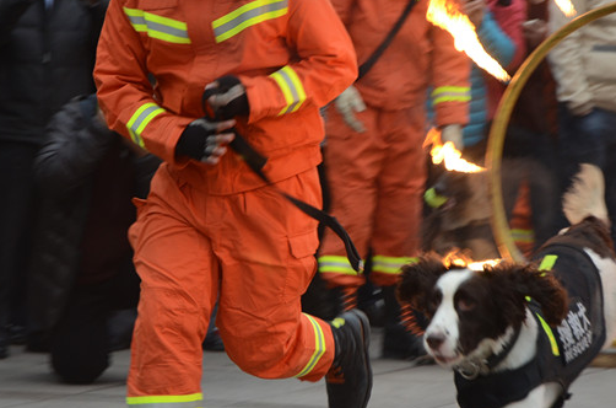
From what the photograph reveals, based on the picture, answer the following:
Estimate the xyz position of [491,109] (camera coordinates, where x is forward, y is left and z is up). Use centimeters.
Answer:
(1426, -89, 46)

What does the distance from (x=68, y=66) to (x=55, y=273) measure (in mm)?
1640

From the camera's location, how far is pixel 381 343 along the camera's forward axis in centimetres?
1497

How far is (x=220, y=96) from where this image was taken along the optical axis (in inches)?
339

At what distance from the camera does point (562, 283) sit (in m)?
8.65

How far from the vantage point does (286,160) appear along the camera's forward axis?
9.25 m

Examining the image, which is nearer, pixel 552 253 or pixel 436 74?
pixel 552 253

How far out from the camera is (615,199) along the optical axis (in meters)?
9.96

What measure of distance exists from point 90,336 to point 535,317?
15.9 feet

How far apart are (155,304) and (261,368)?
0.74 metres

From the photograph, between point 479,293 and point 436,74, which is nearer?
point 479,293

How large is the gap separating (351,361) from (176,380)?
175 centimetres

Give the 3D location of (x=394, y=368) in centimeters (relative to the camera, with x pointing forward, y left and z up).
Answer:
(1397, -41, -78)

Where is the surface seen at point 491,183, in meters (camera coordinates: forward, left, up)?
(9.00, -0.56, 0.06)

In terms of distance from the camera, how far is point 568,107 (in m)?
10.1

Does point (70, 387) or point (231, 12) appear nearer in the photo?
point (231, 12)

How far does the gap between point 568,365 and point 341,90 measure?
152 centimetres

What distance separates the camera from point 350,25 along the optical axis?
1363cm

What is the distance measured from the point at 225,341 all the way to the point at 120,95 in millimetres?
863

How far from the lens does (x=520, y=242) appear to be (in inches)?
379

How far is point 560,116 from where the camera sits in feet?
32.3
